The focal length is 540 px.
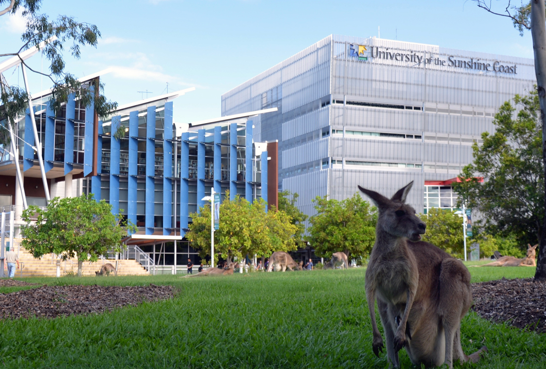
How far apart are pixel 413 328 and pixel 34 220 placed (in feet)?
121

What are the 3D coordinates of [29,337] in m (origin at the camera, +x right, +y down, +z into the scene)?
(-3.03, 1.91, 6.68)

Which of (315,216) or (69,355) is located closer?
(69,355)

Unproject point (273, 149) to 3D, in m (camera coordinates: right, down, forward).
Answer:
(0.03, -4.32, 65.31)

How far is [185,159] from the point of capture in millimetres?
57438

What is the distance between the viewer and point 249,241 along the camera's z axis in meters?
38.4

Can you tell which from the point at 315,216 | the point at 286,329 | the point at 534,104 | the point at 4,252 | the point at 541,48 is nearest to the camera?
the point at 286,329

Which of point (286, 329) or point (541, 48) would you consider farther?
point (541, 48)

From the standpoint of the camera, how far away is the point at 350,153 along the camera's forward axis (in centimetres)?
7994

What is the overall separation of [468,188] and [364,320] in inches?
646

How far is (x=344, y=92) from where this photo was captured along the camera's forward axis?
79375mm

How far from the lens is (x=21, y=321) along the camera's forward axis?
788 centimetres

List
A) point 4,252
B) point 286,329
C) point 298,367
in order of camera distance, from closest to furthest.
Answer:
point 298,367
point 286,329
point 4,252

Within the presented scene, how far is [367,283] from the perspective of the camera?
172 inches

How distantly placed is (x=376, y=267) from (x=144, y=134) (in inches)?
2094

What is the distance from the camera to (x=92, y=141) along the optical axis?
47.0m

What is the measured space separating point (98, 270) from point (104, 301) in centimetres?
3096

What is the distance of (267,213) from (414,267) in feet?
147

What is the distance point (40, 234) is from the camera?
30047 mm

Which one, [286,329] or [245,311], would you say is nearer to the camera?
[286,329]

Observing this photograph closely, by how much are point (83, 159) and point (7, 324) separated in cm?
4172

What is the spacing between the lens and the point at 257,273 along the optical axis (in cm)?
2936

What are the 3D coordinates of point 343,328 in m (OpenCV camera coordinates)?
(0.99, 2.05, 7.59)
